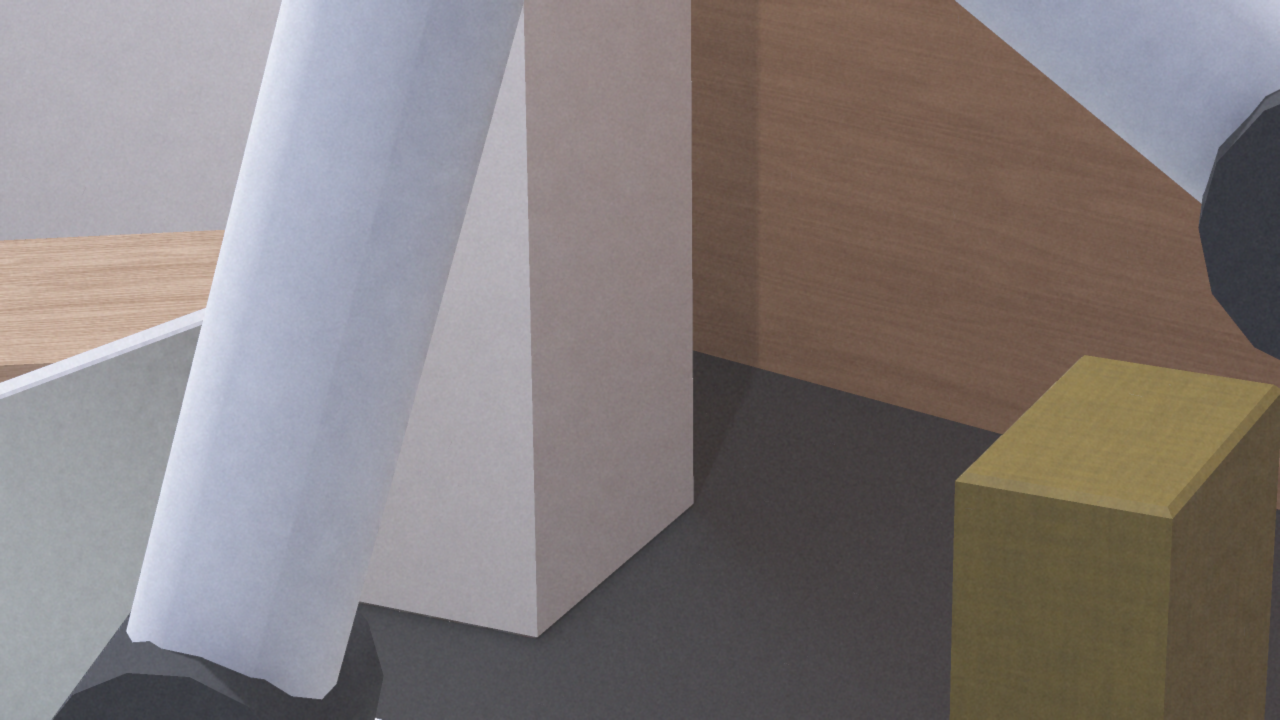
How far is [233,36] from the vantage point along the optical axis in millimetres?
3250

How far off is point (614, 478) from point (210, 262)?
102.7cm

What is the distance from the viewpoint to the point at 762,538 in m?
3.529

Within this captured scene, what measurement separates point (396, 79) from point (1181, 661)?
0.921 metres

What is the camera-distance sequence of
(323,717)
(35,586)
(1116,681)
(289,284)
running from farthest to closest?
1. (1116,681)
2. (35,586)
3. (323,717)
4. (289,284)

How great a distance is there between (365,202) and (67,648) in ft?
1.028

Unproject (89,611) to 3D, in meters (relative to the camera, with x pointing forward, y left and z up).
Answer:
(1.269, 0.188, -0.086)

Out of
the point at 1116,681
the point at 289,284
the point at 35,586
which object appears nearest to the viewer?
the point at 289,284

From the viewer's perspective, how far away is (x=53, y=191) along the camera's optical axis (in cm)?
339.4

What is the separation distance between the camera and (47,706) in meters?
1.271

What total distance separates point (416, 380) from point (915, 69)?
105.19 inches

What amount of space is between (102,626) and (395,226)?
31.0 centimetres

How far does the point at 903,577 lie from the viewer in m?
3.443

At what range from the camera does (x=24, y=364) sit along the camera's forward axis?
2274 mm

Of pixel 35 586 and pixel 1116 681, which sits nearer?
pixel 35 586

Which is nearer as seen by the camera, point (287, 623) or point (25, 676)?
point (287, 623)

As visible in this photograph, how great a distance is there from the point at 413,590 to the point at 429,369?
220 millimetres

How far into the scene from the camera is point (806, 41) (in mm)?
3775

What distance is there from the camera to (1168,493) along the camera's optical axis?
179.6 cm

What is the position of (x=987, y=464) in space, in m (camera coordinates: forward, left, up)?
(1.831, -0.171, -0.052)

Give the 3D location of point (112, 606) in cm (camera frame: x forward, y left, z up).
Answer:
(127.7, 18.1, -8.5)

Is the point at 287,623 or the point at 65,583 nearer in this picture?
the point at 287,623

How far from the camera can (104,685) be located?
3.504 ft
